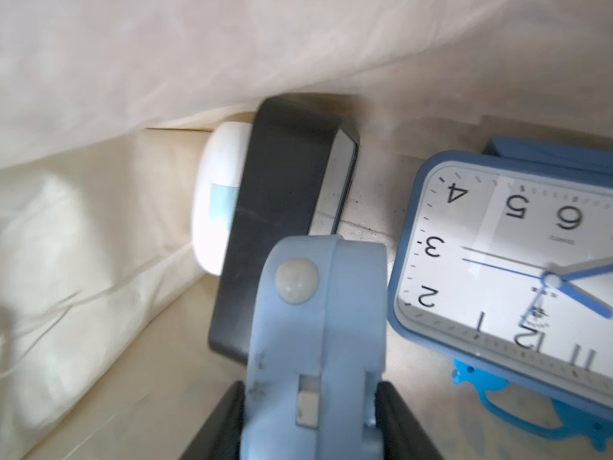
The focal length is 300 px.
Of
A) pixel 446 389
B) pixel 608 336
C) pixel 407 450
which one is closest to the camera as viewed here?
pixel 407 450

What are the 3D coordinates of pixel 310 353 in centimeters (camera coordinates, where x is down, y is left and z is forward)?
(3.1, -0.1, 8.2)

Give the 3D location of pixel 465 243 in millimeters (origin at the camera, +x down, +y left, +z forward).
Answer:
(6, -84, 155)

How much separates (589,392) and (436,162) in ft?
0.40

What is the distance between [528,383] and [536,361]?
1.1 cm

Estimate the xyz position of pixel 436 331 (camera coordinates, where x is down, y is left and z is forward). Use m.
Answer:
(0.051, -0.070, 0.159)

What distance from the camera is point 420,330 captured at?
160 millimetres

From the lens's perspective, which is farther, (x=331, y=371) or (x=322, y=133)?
(x=322, y=133)

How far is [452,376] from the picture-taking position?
0.21m

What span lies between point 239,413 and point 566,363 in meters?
0.16

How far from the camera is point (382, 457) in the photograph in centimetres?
7.5

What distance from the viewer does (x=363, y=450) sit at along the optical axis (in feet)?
0.25

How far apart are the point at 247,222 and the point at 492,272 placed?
0.426 ft

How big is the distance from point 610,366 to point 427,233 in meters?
0.10

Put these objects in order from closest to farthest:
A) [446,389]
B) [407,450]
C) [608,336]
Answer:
[407,450]
[608,336]
[446,389]

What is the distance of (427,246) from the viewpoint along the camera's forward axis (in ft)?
0.53

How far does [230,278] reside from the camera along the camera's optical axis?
0.17 metres

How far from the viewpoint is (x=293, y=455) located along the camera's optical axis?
0.08 metres

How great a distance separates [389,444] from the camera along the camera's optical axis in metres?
0.07

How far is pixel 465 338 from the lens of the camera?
0.15 m

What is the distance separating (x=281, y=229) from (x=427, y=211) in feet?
0.26

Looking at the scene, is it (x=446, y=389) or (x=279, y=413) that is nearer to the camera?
(x=279, y=413)

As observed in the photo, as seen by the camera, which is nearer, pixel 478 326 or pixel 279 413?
pixel 279 413
